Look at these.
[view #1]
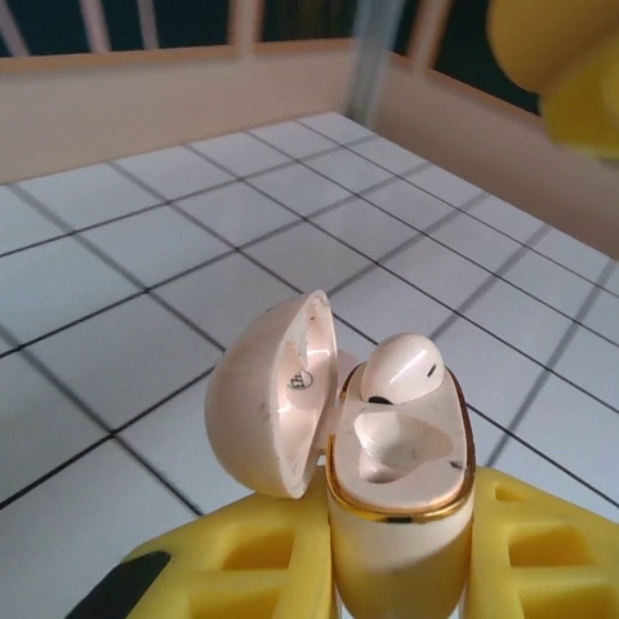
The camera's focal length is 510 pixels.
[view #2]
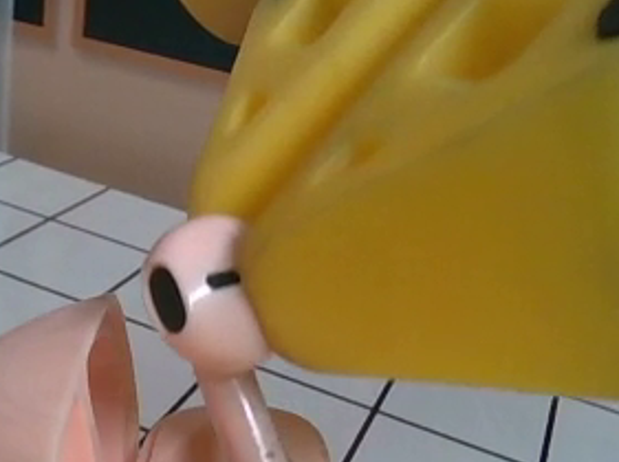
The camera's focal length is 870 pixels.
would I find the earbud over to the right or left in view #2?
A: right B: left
B

